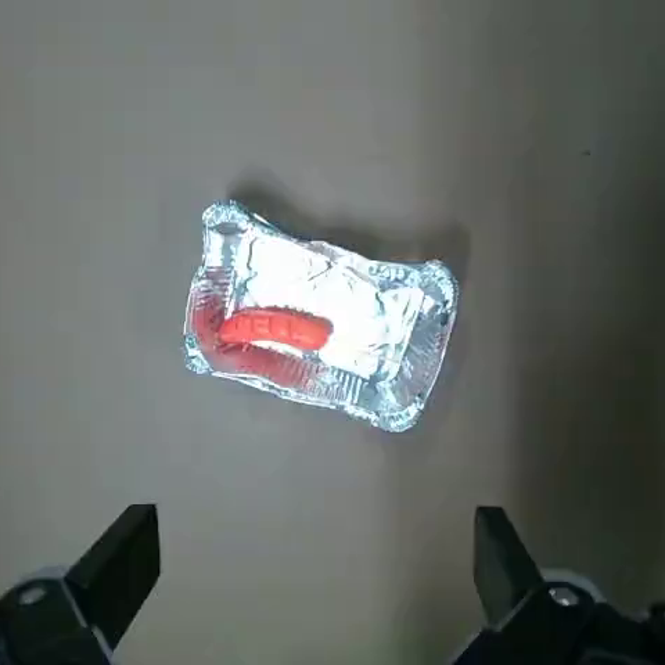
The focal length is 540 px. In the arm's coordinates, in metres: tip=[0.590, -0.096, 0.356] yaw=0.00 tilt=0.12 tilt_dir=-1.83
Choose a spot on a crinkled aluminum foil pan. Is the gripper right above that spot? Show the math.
Crinkled aluminum foil pan: pixel (373, 299)
Going straight down, the gripper lands at: (357, 306)
Offset right in the picture: about 0.015 m
Offset up in the picture: about 0.008 m
Picture right, in the arm's axes = (cos(yaw), sin(yaw)) = (cos(0.00), sin(0.00)) = (1.000, 0.000)
Picture up, in the arm's axes = (-sin(yaw), cos(yaw)) = (0.000, 1.000)
Move = offset right * picture right + offset up * picture up = 0.015 * (1.000, 0.000) + 0.008 * (0.000, 1.000) = (0.015, 0.008) m
Target = tip + move = (0.590, -0.096) + (0.015, 0.008) = (0.605, -0.088) m
Length of the move = sqrt(0.015^2 + 0.008^2) = 0.017 m
Lined up (within 0.02 m)? 0.017 < 0.02, so yes
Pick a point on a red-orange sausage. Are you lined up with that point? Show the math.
Red-orange sausage: pixel (268, 330)
Going straight down, the gripper lands at: (357, 306)
Offset right in the picture: about -0.082 m
Offset up in the picture: about -0.023 m
Picture right, in the arm's axes = (cos(yaw), sin(yaw)) = (cos(0.00), sin(0.00)) = (1.000, 0.000)
Picture up, in the arm's axes = (-sin(yaw), cos(yaw)) = (0.000, 1.000)
Move = offset right * picture right + offset up * picture up = -0.082 * (1.000, 0.000) + (-0.023) * (0.000, 1.000) = (-0.082, -0.023) m
Target = tip + move = (0.590, -0.096) + (-0.082, -0.023) = (0.508, -0.119) m
Length of the move = sqrt((-0.082)^2 + (-0.023)^2) = 0.085 m
Lined up (within 0.02 m)? 0.085 >= 0.02, so no
